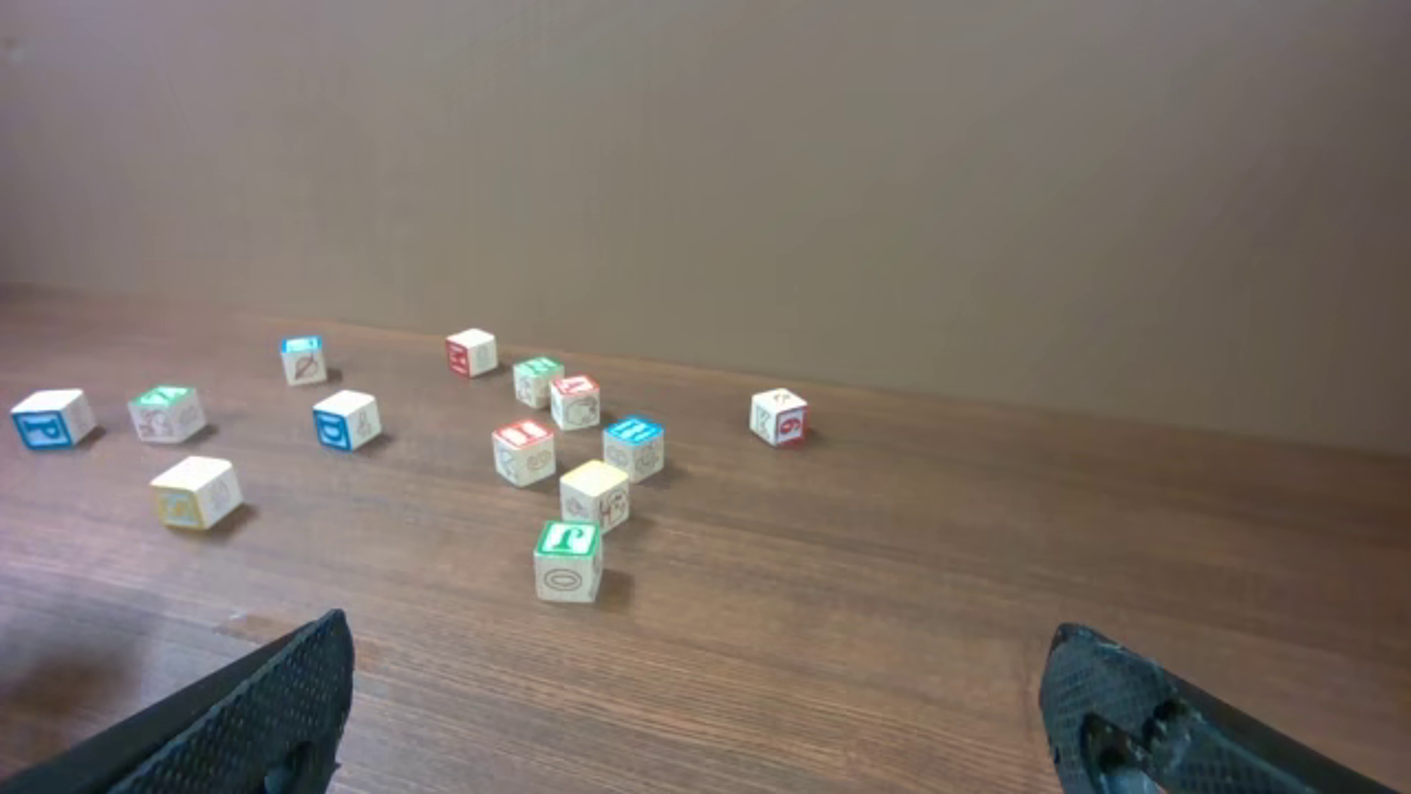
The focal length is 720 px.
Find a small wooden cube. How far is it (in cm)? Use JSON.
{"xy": [199, 486], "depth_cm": 40.2}
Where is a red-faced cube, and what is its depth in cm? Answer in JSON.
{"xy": [521, 440], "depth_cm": 46.0}
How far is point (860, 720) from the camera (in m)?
0.31
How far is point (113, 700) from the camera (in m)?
0.30
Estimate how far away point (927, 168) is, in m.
0.54
